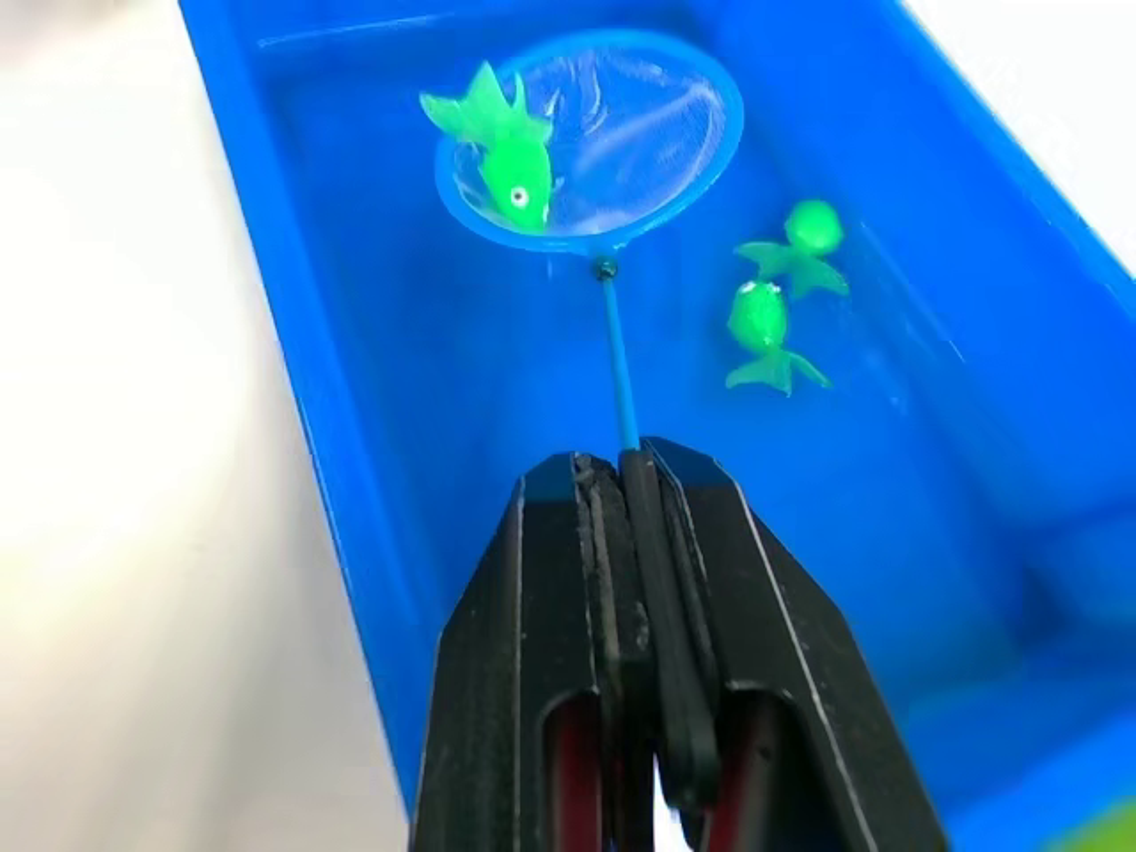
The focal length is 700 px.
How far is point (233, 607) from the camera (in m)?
0.185
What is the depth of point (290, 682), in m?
0.178
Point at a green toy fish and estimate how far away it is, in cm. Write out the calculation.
Location: (813, 231)
Edge pixels: (743, 255), (838, 246)
Span in the image = sqrt((838 - 743)^2 + (255 - 246)^2) = 95 px
Actual span ≈ 3.0 cm
Depth = focal length * actual span / span in the image = 700 * 3.0 / 95 = 22.1 cm
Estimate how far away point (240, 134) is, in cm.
17.1
